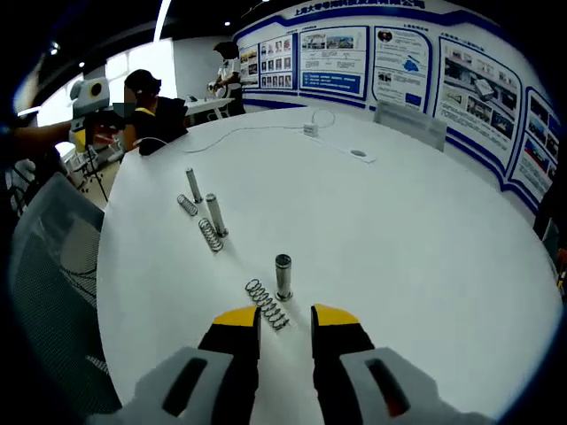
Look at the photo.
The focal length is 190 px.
Question: Tell me if point (408, 283) is beyond 8 centimeters from the camera.
Answer: Yes

Question: Work out how far point (431, 173) is from the camera's viewpoint. Measure in centimetres.
Answer: 39.6

Question: closer one? point (265, 129) / point (374, 354)
Answer: point (374, 354)

Question: Camera distance of point (151, 336)? Measure in centimetres.
Answer: 11.8

Question: depth of point (443, 216)
Measure in centimetres.
Answer: 25.9

Question: what depth is point (358, 213) at
Measure in centimetres.
Answer: 25.8

